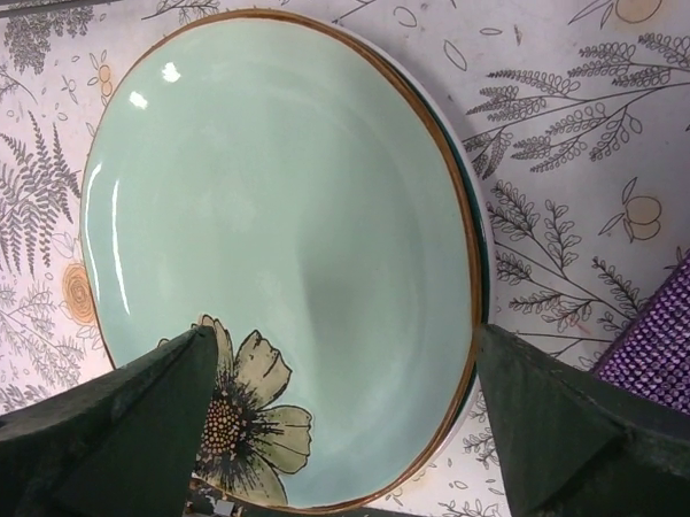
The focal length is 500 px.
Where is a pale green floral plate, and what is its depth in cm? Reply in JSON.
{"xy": [280, 200], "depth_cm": 20.1}
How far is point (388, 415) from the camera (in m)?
0.185
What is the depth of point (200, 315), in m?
0.236
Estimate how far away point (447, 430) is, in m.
0.165
